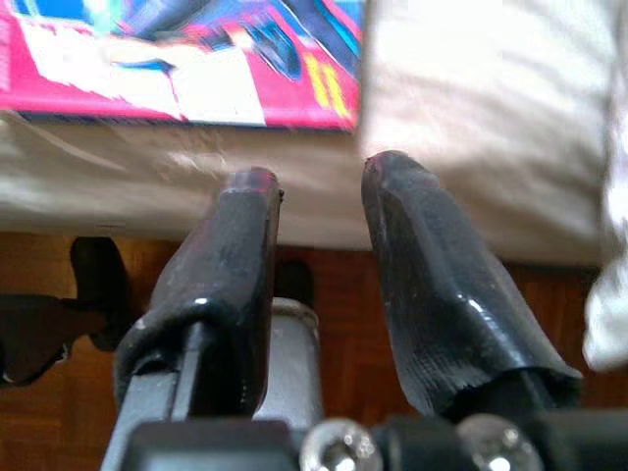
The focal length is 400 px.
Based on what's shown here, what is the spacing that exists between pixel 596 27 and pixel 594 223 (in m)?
0.107

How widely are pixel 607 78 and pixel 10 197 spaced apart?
0.359m

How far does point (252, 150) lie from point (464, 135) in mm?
120

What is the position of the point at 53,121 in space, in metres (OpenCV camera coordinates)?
(-0.150, -0.065, 0.229)

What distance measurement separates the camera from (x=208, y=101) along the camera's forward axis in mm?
217

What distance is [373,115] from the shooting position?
0.714 feet

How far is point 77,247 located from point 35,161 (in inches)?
20.55

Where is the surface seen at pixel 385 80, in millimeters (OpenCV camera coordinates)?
(41, -83, 214)

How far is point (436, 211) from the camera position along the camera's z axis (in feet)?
0.224

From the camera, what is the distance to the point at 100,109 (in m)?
0.221

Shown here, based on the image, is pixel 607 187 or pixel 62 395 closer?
pixel 607 187

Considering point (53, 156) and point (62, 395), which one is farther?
point (62, 395)

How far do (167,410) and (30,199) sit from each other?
0.253 m

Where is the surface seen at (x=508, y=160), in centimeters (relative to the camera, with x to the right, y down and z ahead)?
(11.2, -4.0, 21.9)

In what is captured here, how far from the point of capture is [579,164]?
215 millimetres

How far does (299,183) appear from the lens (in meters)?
0.234

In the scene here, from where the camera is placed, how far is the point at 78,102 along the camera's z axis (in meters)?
0.223

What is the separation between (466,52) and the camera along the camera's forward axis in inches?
8.19

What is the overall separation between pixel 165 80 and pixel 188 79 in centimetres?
1.4

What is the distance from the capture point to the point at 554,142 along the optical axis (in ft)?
0.695
